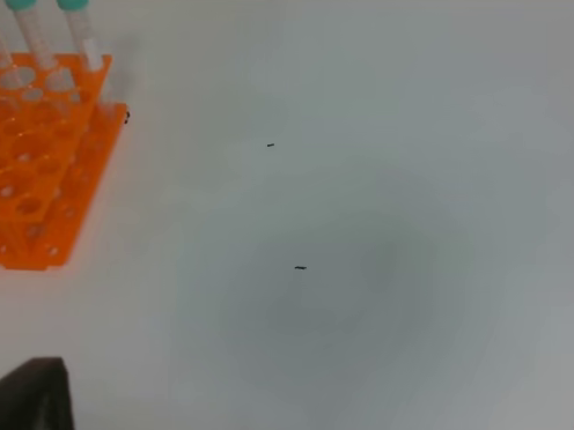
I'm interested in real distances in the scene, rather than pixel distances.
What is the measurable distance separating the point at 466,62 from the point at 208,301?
0.317 m

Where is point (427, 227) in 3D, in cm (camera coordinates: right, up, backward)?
(9.8, -0.8, -48.2)

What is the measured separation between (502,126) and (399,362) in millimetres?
230

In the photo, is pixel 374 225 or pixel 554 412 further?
pixel 374 225

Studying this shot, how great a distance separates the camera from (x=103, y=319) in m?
0.448

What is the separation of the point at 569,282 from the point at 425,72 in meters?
0.236

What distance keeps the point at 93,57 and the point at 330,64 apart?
202 mm

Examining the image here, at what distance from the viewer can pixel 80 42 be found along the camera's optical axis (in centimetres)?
52.4

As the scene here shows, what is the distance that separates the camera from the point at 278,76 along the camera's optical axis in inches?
23.95

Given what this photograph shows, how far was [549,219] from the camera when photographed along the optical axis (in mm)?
479

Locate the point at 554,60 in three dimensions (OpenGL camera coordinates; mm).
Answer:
(228, 131, -597)

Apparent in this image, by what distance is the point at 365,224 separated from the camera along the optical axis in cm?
48.7

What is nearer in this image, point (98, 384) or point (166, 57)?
point (98, 384)

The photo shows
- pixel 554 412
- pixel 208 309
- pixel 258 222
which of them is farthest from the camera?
pixel 258 222

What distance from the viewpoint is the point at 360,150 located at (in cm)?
53.9

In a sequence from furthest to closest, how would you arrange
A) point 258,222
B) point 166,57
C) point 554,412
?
point 166,57
point 258,222
point 554,412

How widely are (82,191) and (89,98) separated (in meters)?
0.070

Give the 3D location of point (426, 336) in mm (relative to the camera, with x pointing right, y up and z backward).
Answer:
(85, -74, -422)

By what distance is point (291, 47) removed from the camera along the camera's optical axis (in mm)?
636

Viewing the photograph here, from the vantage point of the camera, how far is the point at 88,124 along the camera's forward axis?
526mm

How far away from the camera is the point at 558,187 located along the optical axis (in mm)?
498

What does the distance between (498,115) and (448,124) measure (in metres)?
0.041
